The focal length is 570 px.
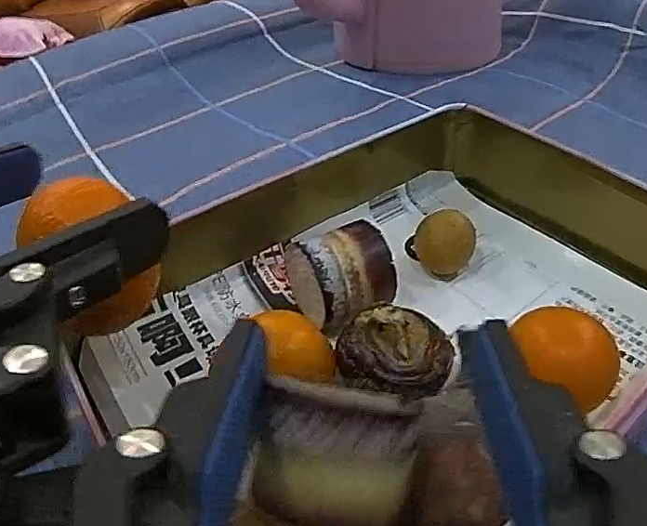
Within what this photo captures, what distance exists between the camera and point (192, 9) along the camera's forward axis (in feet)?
1.529

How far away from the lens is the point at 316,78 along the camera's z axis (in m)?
0.400

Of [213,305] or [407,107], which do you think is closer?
[213,305]

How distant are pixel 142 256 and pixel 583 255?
7.25 inches

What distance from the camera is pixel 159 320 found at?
0.212 m

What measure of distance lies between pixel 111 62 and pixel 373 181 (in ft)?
0.863

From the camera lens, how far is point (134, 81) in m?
0.393

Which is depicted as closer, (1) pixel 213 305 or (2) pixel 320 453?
(2) pixel 320 453

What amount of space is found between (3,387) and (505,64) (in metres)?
0.414

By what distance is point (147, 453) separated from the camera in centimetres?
7.6

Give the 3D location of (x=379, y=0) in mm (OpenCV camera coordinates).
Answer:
(39, -185, 373)

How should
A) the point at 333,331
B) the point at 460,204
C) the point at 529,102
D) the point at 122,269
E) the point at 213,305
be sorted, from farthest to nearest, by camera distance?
the point at 529,102
the point at 460,204
the point at 213,305
the point at 333,331
the point at 122,269

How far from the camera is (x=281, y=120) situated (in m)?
0.347

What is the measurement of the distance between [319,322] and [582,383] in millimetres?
92

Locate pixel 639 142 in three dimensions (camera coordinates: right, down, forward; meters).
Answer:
(0.190, -0.068, 0.302)

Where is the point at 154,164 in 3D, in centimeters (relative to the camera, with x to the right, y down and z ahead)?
(-9.8, -5.5, 31.8)

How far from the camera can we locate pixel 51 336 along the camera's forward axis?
94 mm

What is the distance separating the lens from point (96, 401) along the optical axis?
18.8 cm

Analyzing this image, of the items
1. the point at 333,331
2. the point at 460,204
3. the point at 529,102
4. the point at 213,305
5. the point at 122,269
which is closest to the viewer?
the point at 122,269

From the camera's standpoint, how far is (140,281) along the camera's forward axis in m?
0.151

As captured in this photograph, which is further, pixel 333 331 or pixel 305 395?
pixel 333 331

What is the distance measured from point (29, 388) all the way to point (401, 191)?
209 millimetres

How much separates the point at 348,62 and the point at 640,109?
0.222 metres
